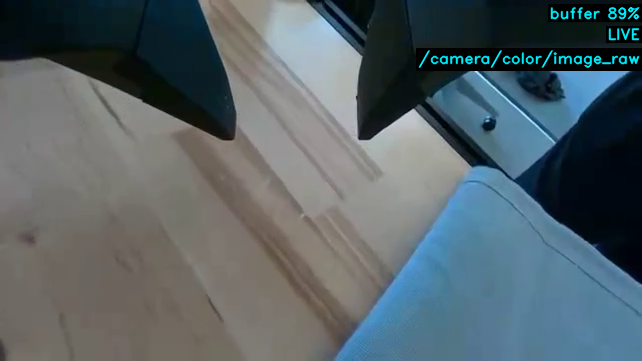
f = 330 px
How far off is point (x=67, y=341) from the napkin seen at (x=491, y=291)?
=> Approx. 0.137 m
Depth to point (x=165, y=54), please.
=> Approx. 0.068 m
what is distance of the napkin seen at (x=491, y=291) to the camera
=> Approx. 0.126 m
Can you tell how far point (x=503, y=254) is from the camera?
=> Approx. 0.135 m
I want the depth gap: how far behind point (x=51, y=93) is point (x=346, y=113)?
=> Approx. 0.046 m
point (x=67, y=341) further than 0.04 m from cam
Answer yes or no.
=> Yes
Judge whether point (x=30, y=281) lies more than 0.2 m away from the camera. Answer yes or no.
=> No
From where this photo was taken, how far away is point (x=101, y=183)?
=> Approx. 0.103 m
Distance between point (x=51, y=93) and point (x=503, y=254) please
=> Approx. 0.183 m
